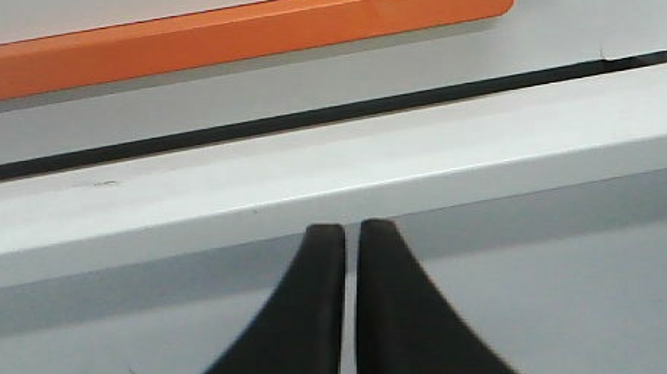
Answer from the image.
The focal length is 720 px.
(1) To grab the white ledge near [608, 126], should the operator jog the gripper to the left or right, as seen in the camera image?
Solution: right
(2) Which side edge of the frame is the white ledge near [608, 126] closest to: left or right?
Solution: right
